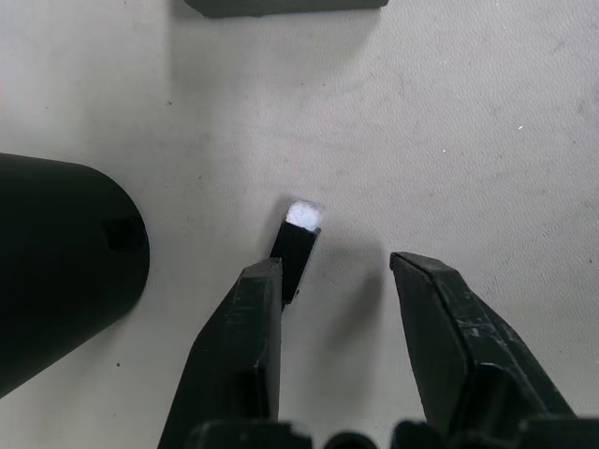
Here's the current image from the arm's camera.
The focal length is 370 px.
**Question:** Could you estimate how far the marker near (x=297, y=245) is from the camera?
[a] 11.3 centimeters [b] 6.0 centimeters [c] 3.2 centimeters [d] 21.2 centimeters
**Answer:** a

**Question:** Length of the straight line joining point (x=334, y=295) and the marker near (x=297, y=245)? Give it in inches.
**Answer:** 0.8 inches

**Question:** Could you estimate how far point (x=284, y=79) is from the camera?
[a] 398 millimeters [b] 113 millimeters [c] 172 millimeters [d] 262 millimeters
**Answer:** b

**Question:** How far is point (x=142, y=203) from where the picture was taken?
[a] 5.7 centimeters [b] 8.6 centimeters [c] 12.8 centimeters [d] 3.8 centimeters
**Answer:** c

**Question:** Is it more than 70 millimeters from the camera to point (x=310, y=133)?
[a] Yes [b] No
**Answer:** a

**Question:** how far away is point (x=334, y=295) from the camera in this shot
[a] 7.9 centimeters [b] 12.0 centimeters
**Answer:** b

